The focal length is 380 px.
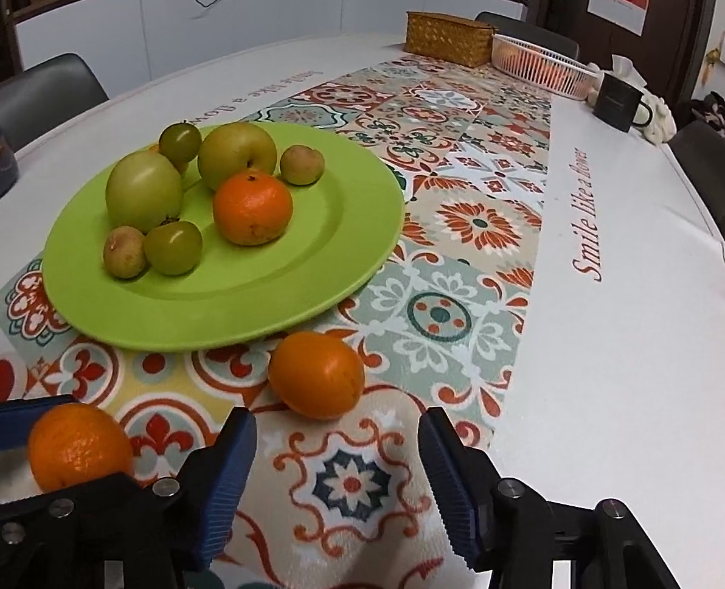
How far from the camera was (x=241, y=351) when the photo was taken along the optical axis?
0.155 m

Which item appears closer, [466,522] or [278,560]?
[466,522]

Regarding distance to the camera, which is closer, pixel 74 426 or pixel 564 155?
pixel 74 426

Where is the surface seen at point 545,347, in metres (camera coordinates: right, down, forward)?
(0.093, 0.025, 0.173)

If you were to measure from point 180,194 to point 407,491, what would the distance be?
0.192m

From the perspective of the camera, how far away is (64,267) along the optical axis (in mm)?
155

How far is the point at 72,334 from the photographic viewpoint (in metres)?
0.148

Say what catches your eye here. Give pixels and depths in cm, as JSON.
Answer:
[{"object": "green plate", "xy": [330, 261], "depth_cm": 17.4}]

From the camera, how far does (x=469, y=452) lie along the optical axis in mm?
94

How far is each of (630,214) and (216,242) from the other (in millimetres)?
361

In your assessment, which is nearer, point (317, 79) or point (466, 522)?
point (466, 522)

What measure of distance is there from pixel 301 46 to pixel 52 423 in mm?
793

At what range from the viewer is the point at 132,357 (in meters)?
0.145

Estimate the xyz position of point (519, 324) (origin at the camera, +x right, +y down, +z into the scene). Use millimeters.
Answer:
(81, 15, 181)

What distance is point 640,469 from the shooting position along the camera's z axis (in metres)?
0.128

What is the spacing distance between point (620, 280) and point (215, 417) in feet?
0.857

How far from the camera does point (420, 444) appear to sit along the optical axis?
116 millimetres

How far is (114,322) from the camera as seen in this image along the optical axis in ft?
0.444
